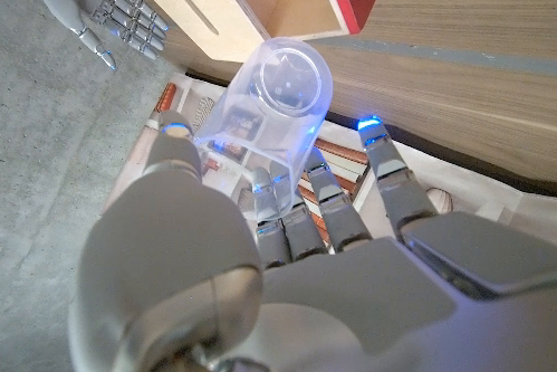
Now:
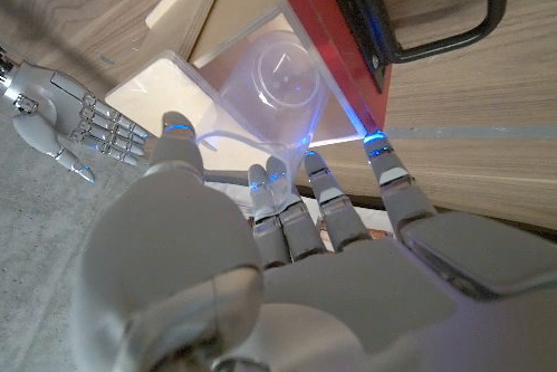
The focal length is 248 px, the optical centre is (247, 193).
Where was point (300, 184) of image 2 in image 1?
hidden
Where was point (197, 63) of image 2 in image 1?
out of view
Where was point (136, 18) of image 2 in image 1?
out of view
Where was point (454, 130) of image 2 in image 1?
[448, 52]
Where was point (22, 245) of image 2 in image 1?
[39, 116]
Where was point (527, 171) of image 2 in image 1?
[505, 108]
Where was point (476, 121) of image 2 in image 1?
[468, 44]
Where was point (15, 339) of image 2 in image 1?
[38, 197]
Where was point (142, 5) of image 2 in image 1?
out of view
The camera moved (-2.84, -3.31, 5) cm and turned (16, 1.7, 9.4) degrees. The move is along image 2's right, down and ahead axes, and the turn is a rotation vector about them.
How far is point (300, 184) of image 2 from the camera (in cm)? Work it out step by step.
Match in image 1: hidden, so can't triangulate
Depth ≈ 58.9 cm
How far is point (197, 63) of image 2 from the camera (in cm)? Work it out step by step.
Match in image 1: out of view, so can't triangulate
Depth ≈ 16.7 cm
